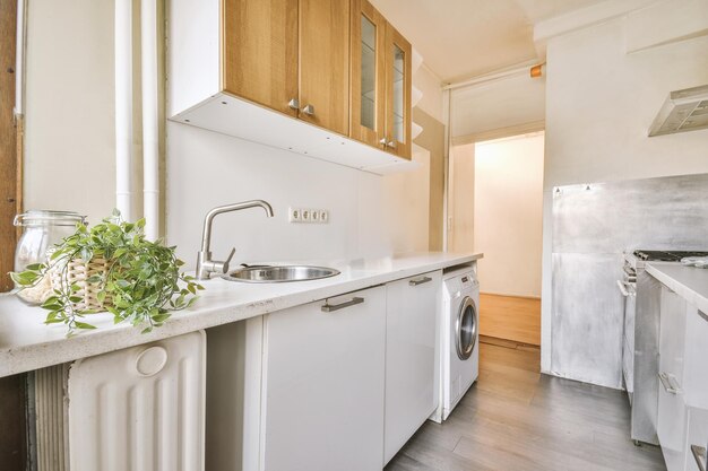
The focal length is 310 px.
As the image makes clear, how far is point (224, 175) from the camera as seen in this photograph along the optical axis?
1.38 m

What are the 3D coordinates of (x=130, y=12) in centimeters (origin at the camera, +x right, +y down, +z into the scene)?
(-76, -76, 107)

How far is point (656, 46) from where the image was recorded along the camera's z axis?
2094 millimetres

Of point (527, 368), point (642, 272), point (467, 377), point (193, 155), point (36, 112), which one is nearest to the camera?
point (36, 112)

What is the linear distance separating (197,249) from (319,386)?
2.47 feet

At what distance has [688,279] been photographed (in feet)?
3.28

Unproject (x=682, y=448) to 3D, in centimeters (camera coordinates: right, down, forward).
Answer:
(111, 72, 106)

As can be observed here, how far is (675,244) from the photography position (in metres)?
1.98

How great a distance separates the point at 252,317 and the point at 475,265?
6.31 ft

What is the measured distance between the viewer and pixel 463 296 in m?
1.90

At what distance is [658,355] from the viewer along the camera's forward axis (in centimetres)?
145

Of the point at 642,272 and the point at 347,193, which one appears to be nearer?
the point at 642,272

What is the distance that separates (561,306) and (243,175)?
239cm

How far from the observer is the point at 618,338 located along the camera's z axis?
7.06 ft

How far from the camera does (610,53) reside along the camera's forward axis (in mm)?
2232

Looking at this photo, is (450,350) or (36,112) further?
(450,350)

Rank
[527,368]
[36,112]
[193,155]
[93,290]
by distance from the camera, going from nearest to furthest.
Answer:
[93,290] < [36,112] < [193,155] < [527,368]

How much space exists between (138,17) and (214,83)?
465 mm

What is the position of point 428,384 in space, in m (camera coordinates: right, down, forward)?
(0.38, 0.77, 1.62)

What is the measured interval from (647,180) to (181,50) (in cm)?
274

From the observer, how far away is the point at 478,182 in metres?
5.72

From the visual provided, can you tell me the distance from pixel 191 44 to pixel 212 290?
874 millimetres

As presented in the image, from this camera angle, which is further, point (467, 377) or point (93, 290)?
point (467, 377)
